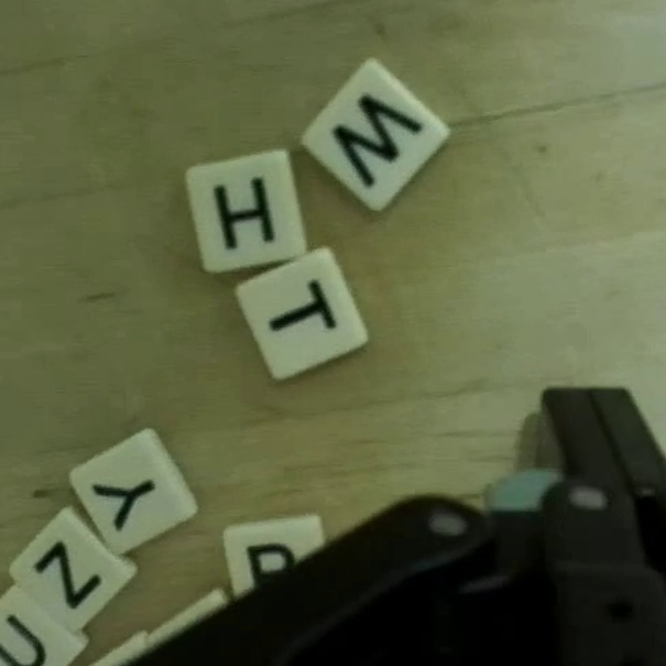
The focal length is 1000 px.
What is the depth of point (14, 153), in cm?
18.5
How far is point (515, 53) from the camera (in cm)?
16.8
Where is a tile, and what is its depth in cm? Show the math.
Pixel: (377, 135)
Edges: (337, 178), (411, 94)
Size in the image = √((411 − 337)² + (178 − 94)²) = 112 px
Actual size ≈ 1.9 cm
Depth = focal length × actual size ÷ size in the image = 1000 × 1.9 ÷ 112 = 17.0 cm
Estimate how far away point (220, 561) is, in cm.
19.3
